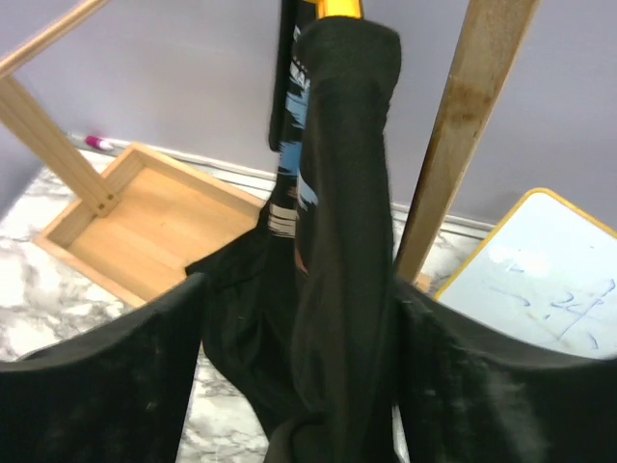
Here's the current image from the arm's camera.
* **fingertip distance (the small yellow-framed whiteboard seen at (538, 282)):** 17 in
